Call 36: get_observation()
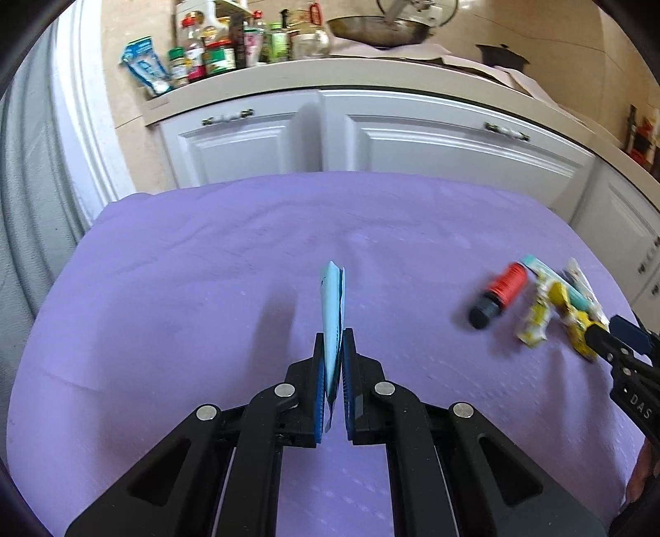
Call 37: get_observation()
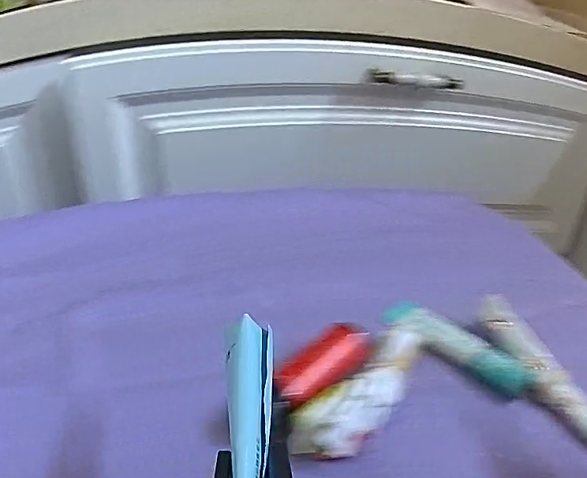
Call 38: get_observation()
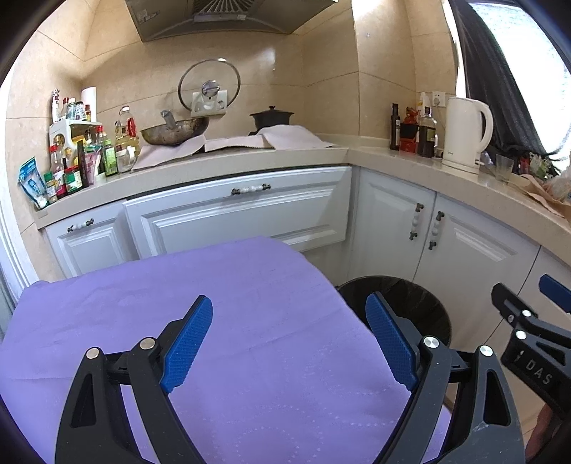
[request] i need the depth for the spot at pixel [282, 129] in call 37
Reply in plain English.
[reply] The spot at pixel [282, 129] in call 37 lies at roughly 56cm from the camera.
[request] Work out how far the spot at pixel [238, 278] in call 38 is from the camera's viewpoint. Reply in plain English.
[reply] Seen from the camera, the spot at pixel [238, 278] in call 38 lies at a depth of 37cm.
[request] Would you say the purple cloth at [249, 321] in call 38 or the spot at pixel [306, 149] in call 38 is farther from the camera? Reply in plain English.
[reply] Out of the purple cloth at [249, 321] in call 38 and the spot at pixel [306, 149] in call 38, the one further from the camera is the spot at pixel [306, 149] in call 38.
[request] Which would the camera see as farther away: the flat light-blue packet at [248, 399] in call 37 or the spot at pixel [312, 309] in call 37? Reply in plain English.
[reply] Between the flat light-blue packet at [248, 399] in call 37 and the spot at pixel [312, 309] in call 37, the more distant from the lens is the spot at pixel [312, 309] in call 37.
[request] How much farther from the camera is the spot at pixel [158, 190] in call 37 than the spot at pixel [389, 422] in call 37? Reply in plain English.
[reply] The spot at pixel [158, 190] in call 37 sits deeper in the scene than the spot at pixel [389, 422] in call 37, by 35cm.
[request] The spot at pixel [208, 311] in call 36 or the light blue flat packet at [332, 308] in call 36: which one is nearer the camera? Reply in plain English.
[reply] Of the spot at pixel [208, 311] in call 36 and the light blue flat packet at [332, 308] in call 36, nearest the camera position is the light blue flat packet at [332, 308] in call 36.
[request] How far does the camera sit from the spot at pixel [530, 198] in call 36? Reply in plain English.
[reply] The spot at pixel [530, 198] in call 36 appears at a camera distance of 30cm.
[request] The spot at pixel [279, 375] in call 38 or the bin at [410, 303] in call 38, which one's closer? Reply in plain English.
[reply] In the comparison between the bin at [410, 303] in call 38 and the spot at pixel [279, 375] in call 38, the closer to the camera is the spot at pixel [279, 375] in call 38.
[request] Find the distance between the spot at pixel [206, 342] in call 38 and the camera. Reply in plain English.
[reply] The camera sees the spot at pixel [206, 342] in call 38 at a depth of 25cm.
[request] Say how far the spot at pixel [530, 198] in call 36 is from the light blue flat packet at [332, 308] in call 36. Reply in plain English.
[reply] The distance from the spot at pixel [530, 198] in call 36 to the light blue flat packet at [332, 308] in call 36 is 39cm.
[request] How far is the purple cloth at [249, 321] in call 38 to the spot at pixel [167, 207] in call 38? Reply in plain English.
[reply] The direct distance between the purple cloth at [249, 321] in call 38 and the spot at pixel [167, 207] in call 38 works out to 44cm.
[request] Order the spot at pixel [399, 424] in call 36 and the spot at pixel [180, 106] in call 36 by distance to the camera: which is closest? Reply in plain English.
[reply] Between the spot at pixel [399, 424] in call 36 and the spot at pixel [180, 106] in call 36, the one more in the foreground is the spot at pixel [399, 424] in call 36.
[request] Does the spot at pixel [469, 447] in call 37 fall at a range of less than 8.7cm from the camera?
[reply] Nope.
